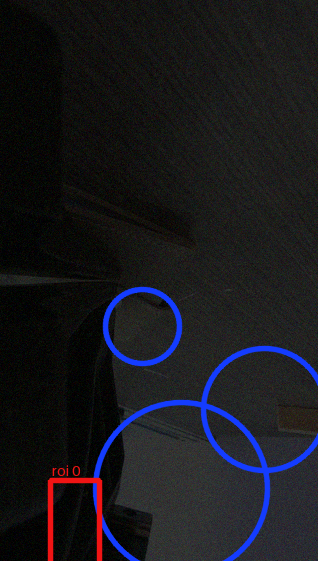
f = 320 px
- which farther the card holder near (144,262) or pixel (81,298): card holder near (144,262)
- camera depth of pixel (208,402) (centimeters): 37.4
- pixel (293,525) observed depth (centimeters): 44.5
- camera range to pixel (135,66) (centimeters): 9.0
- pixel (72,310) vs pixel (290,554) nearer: pixel (72,310)
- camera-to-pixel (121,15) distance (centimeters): 8.1
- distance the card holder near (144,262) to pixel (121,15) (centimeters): 8.5
